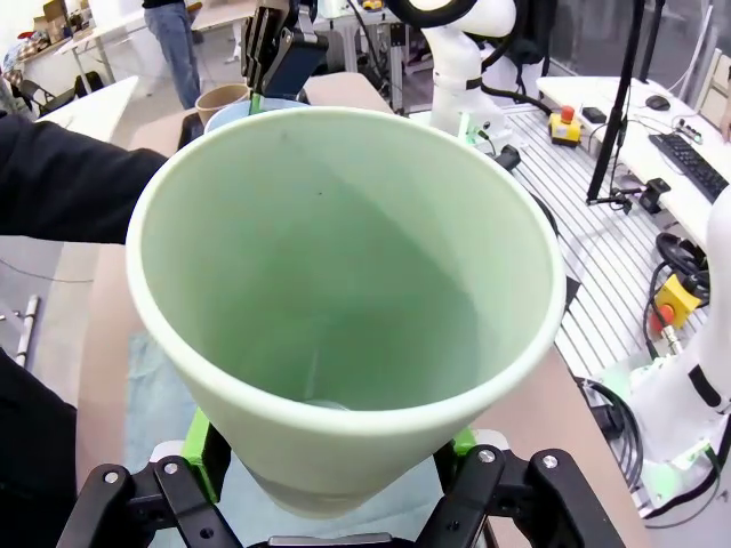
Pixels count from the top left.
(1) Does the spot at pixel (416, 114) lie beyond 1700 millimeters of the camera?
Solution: Nope
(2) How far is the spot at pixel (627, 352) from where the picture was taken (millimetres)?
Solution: 586 millimeters
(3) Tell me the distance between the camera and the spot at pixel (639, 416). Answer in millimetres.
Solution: 463 millimeters
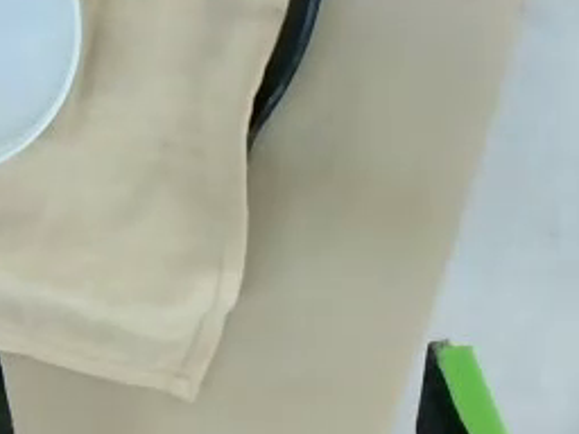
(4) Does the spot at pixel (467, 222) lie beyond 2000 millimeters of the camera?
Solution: Nope
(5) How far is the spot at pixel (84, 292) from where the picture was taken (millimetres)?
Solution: 364 millimeters
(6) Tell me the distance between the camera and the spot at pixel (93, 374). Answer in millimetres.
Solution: 387 millimeters
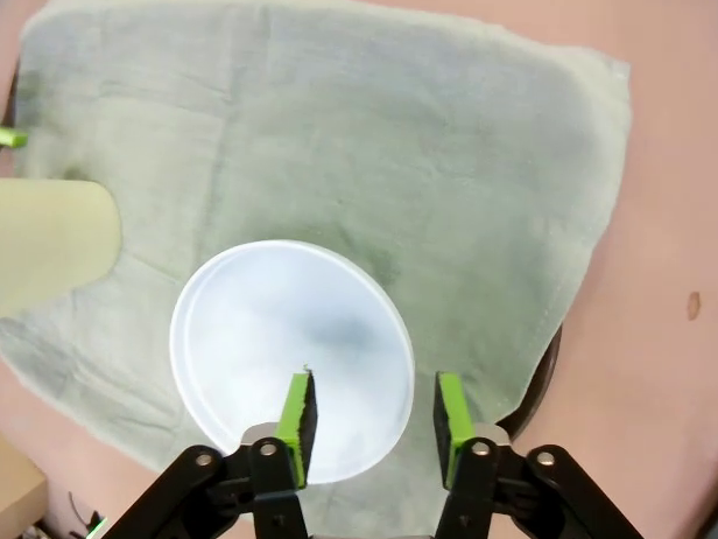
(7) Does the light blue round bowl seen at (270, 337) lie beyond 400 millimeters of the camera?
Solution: Nope
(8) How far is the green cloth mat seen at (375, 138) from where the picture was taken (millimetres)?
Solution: 196 millimeters
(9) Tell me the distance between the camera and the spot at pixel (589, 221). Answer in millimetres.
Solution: 165 millimeters
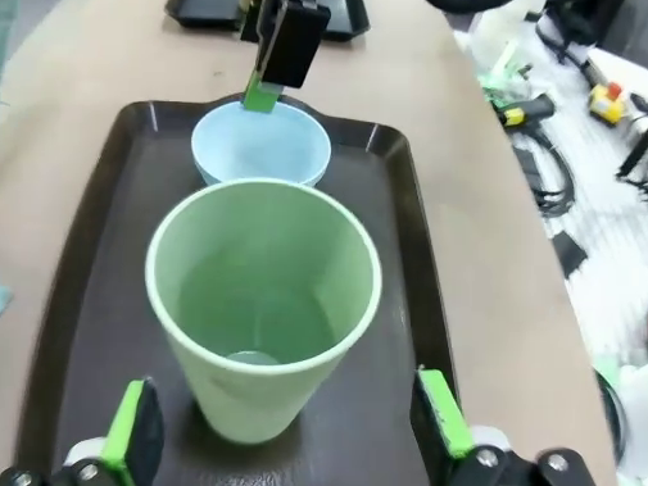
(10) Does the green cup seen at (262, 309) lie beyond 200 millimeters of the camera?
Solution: Yep
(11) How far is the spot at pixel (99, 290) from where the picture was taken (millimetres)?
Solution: 321 millimeters
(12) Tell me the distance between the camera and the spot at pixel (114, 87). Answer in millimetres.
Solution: 474 millimeters
